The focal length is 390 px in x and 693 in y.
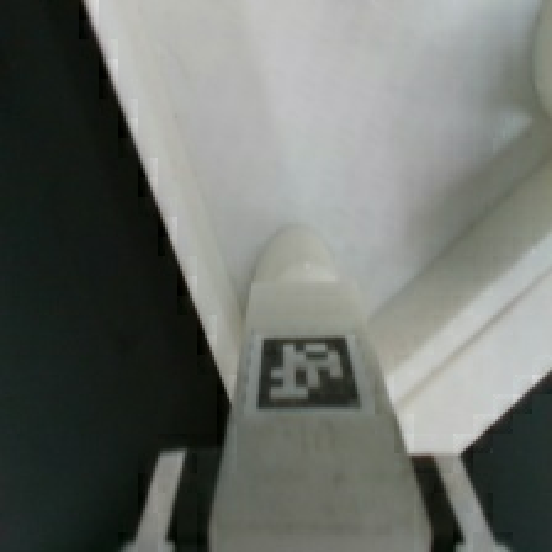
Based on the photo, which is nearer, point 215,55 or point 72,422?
point 215,55

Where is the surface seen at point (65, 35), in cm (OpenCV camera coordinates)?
(-6.9, -4.3, 12.6)

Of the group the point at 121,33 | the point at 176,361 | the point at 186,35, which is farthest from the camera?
the point at 176,361

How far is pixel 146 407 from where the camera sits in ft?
0.503

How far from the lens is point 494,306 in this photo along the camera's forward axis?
12.8cm

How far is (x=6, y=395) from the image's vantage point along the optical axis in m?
0.146

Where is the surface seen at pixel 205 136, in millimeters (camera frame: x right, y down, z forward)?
(-26, -26, 134)

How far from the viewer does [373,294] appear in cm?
15.1

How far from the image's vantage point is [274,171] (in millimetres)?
139

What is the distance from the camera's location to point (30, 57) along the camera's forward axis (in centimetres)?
12.6

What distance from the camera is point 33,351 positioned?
144 millimetres

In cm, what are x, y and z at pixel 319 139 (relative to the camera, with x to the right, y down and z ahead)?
(1.4, -2.6, 13.8)

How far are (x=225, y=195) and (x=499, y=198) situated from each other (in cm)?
10.3

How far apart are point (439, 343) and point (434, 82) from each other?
5.2 centimetres

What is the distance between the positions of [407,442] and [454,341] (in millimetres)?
25

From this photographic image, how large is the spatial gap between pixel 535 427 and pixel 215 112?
0.157 meters

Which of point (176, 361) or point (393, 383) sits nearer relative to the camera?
point (393, 383)

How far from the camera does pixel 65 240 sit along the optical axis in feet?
0.452

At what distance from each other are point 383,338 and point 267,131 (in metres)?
0.059

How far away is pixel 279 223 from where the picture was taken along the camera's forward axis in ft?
0.467

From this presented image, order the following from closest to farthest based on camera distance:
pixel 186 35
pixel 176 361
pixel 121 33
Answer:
pixel 121 33 → pixel 186 35 → pixel 176 361

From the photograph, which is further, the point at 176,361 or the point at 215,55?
the point at 176,361
